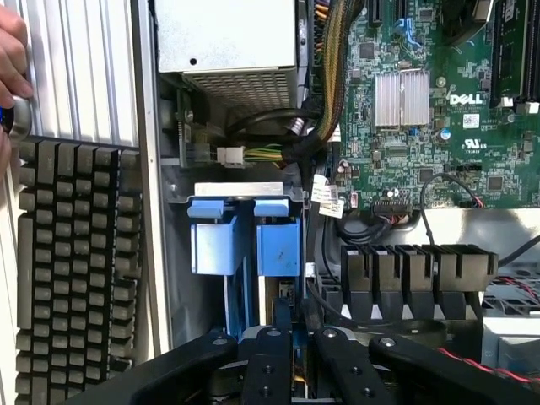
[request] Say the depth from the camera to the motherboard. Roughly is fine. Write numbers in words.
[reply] Eleven inches
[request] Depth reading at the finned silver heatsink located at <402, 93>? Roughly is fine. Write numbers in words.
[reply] Eleven inches
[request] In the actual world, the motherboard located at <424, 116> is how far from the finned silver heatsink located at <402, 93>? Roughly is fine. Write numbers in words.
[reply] One inch
